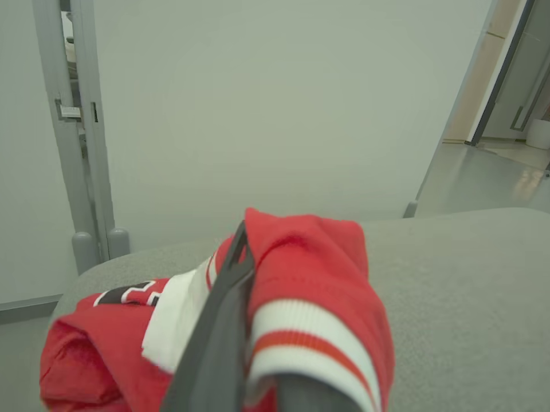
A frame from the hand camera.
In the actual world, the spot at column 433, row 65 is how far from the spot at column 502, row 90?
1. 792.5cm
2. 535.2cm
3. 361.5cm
3

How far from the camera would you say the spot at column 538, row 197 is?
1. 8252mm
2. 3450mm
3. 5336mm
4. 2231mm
4

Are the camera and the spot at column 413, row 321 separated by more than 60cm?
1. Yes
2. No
2

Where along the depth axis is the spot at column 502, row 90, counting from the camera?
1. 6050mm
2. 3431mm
2

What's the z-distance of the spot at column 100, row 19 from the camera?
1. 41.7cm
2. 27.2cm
1

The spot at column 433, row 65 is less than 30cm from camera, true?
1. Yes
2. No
2

